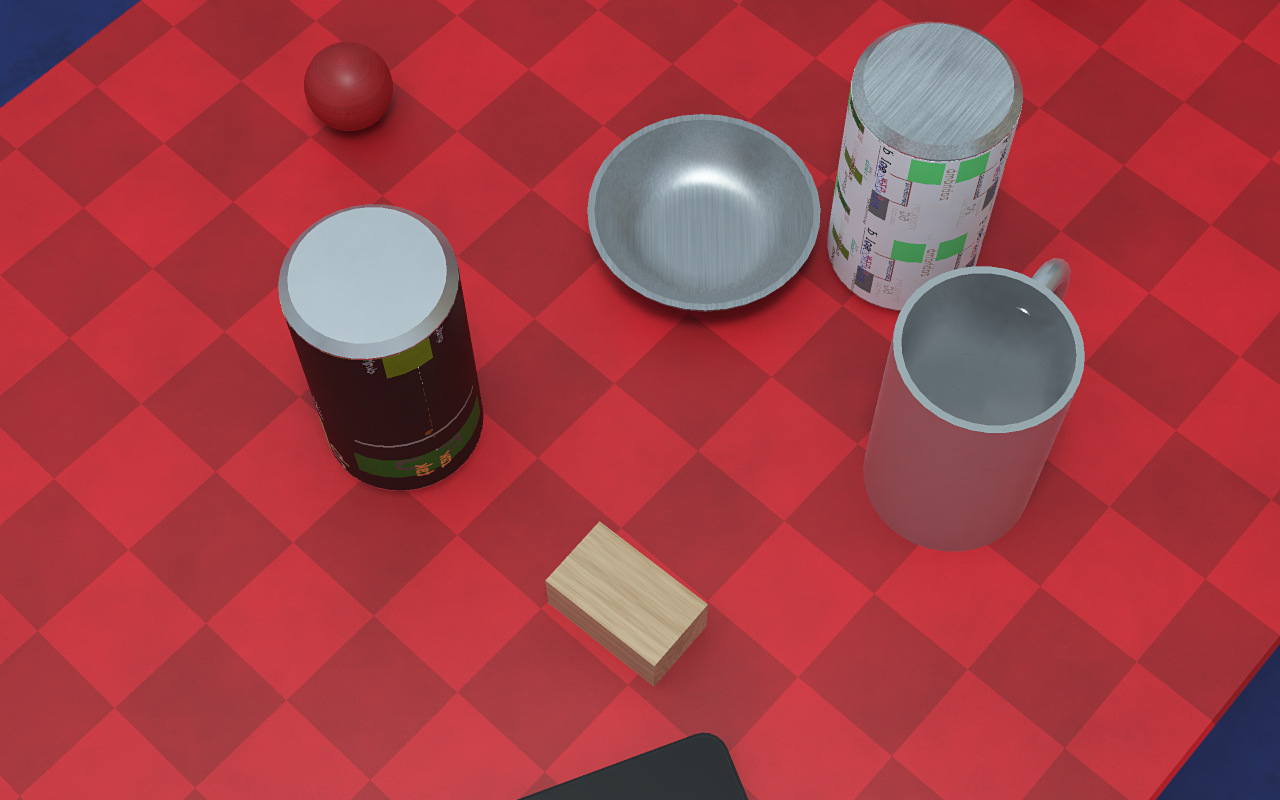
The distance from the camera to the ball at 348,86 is 82.8 cm.
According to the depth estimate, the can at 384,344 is 67.0 cm from the camera.
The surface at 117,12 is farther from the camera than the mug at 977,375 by 101.5 cm.
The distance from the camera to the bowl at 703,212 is 83.4 cm.
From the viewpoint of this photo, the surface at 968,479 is 70.2 cm away.
